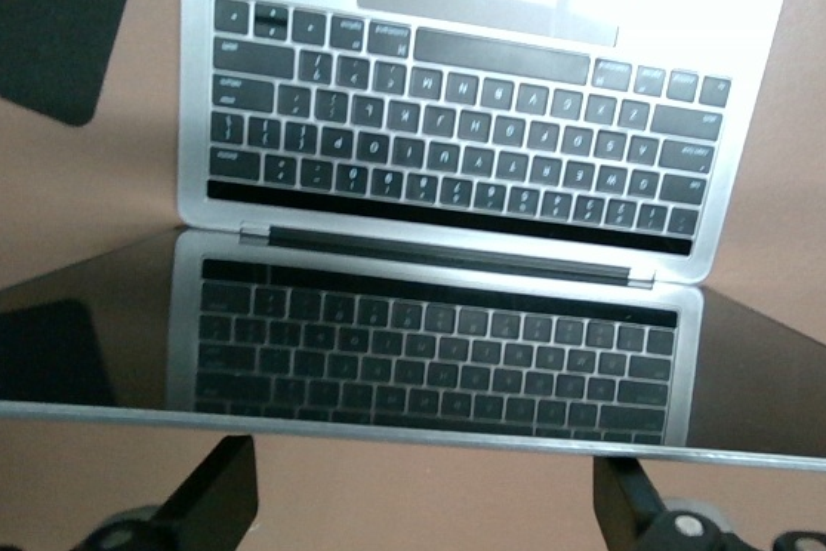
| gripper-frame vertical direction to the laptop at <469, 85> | up |
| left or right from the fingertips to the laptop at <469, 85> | right |
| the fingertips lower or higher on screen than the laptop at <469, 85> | lower |
